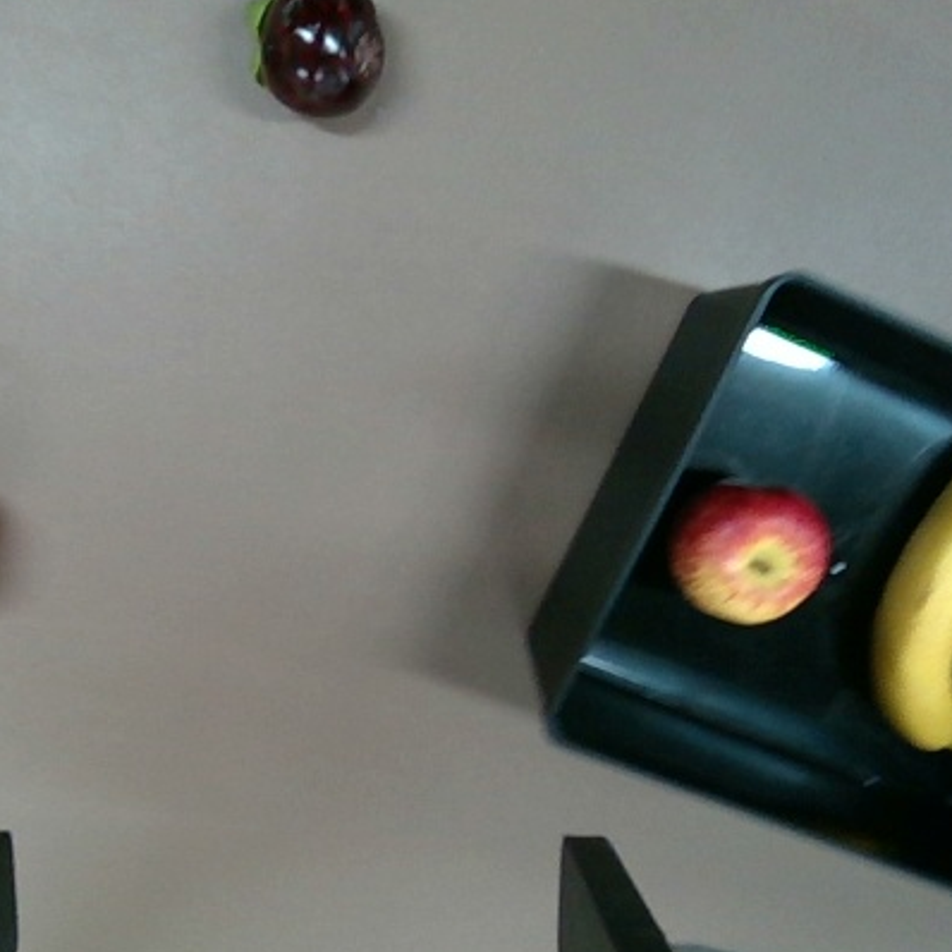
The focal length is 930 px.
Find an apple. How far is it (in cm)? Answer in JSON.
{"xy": [749, 548], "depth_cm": 46.3}
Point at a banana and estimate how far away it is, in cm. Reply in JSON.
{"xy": [950, 558], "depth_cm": 49.6}
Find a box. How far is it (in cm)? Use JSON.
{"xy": [792, 386], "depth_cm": 50.6}
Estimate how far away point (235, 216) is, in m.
0.478
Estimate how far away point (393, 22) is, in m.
0.453
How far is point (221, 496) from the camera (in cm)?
52.0
